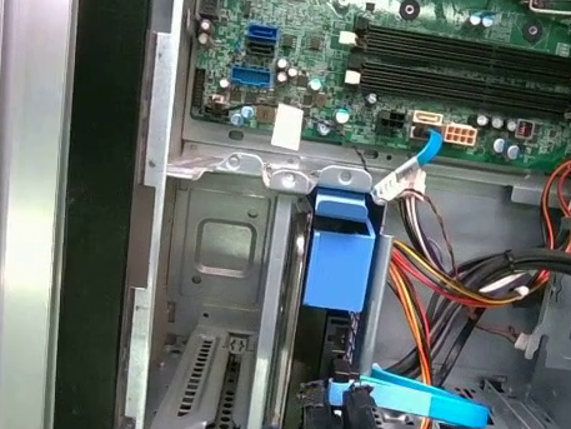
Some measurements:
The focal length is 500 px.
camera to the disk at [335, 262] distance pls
The disk at [335, 262] has a depth from the camera of 168 mm.
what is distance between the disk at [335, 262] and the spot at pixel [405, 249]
A string stretched from the disk at [335, 262] to the spot at pixel [405, 249] would measure 112 mm.
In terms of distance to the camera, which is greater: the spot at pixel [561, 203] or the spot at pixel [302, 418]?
Of the spot at pixel [561, 203] and the spot at pixel [302, 418], the camera is farther from the spot at pixel [561, 203].
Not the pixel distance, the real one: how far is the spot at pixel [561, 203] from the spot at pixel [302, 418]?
The estimated distance from the spot at pixel [302, 418] to the spot at pixel [561, 203] is 219 mm.
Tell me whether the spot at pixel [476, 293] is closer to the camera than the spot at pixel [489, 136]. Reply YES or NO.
YES
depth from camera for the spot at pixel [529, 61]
Relative to the camera, the spot at pixel [529, 61] sits at a depth of 294 mm.
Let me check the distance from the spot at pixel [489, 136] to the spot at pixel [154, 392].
The straight-line distance between the spot at pixel [489, 136] and the spot at pixel [154, 392] is 243 mm.
